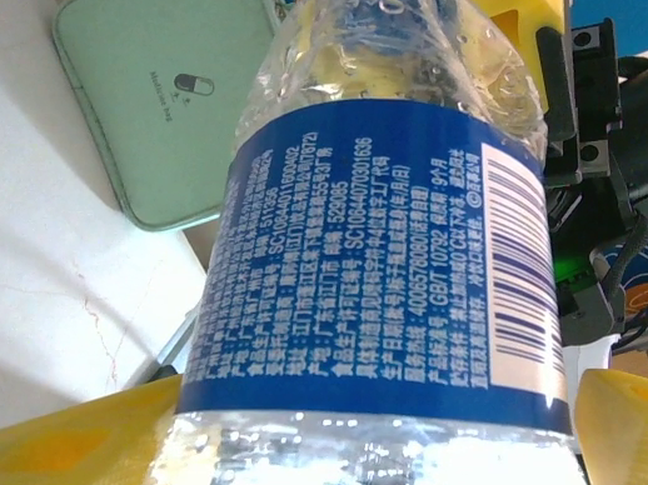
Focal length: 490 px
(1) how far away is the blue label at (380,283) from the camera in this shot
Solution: 6.4cm
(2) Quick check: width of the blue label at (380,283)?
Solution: 5.5cm
